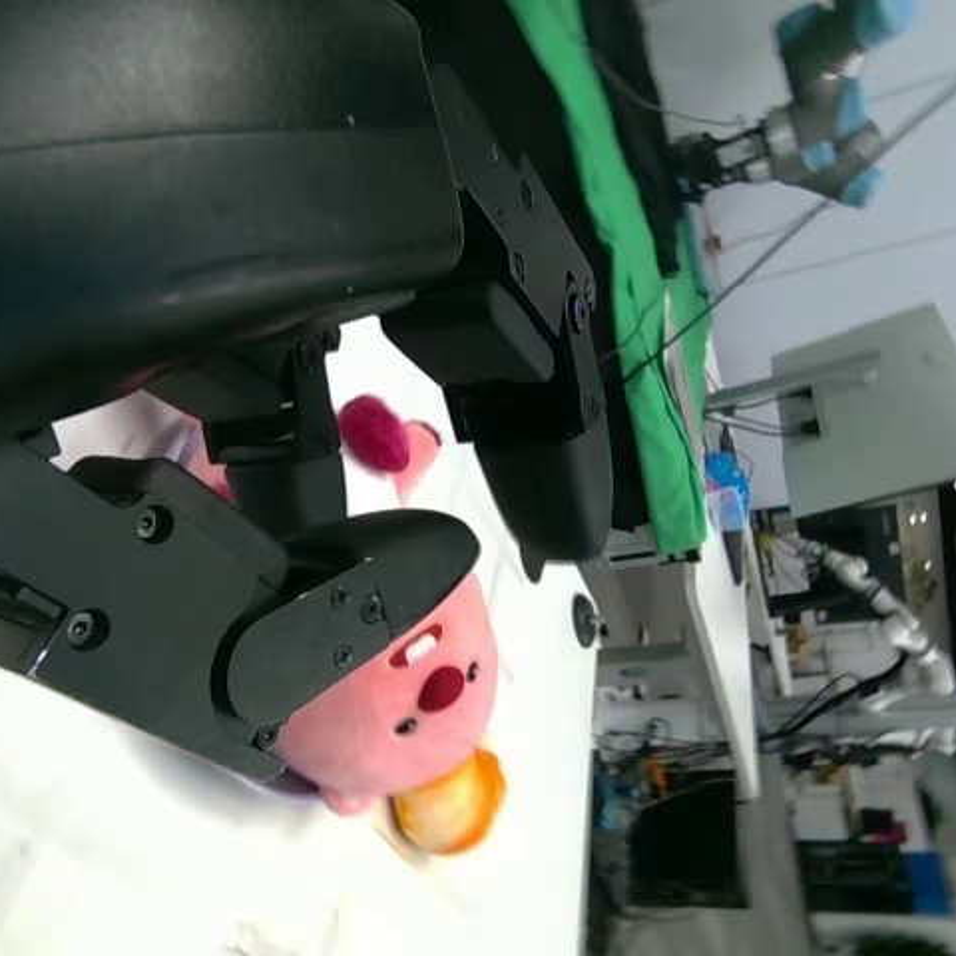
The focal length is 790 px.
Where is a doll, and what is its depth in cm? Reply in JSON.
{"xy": [407, 688], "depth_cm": 32.2}
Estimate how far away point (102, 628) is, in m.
0.08
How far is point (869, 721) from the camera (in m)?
2.33
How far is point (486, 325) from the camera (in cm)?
12.2
